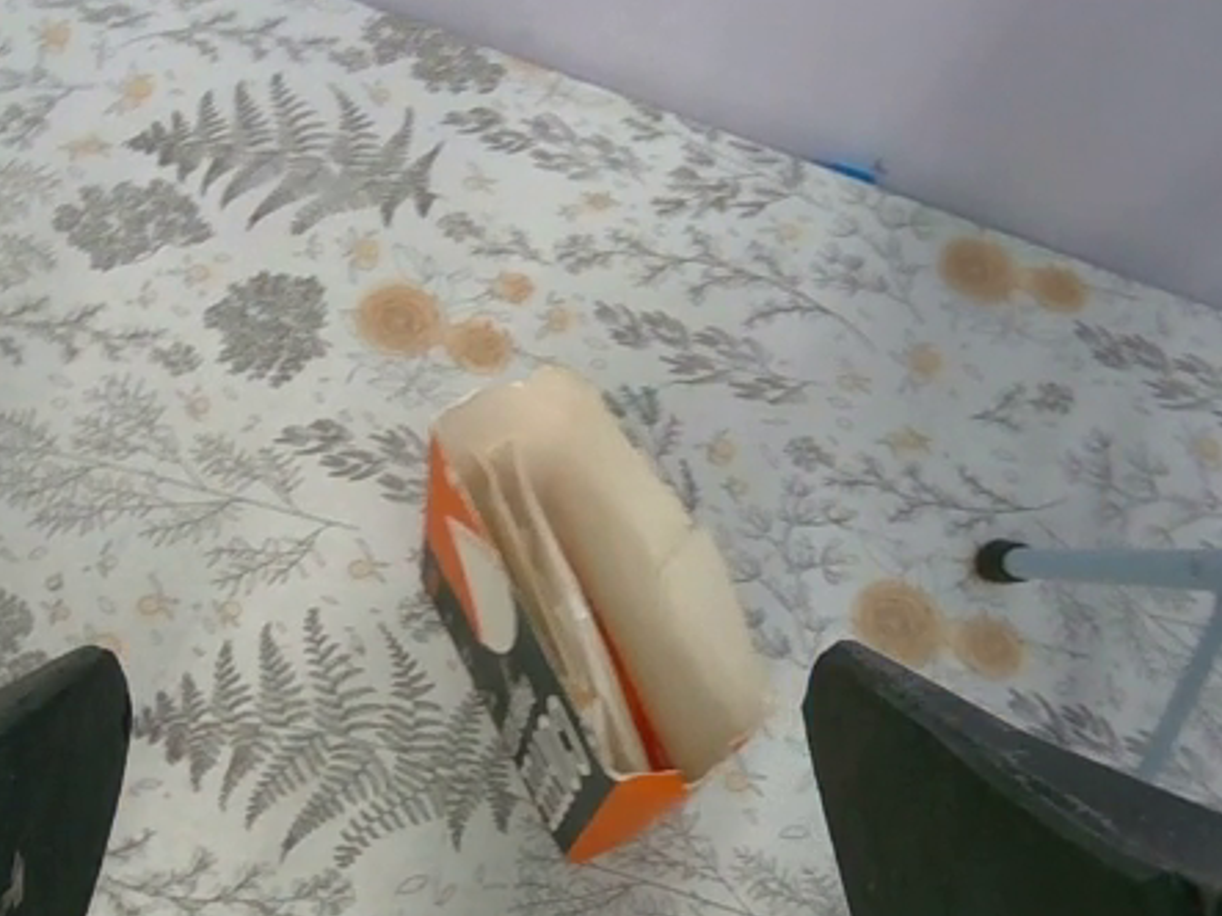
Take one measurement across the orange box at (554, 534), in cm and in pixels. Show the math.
Physical span: about 14.7 cm
Endpoints: (483, 390), (684, 798)
Span in pixels = sqrt((684 - 483)^2 + (798 - 390)^2) = 455 px
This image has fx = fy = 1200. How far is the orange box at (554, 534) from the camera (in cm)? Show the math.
Distance = focal length * physical span / span in pixels = 1200 * 14.7 / 455 = 38.8 cm
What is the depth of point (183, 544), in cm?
50.8
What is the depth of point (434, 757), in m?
0.476
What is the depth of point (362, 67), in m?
0.628
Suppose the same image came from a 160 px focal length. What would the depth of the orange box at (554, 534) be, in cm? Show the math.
Distance = focal length * physical span / span in pixels = 160 * 14.7 / 455 = 5.2 cm
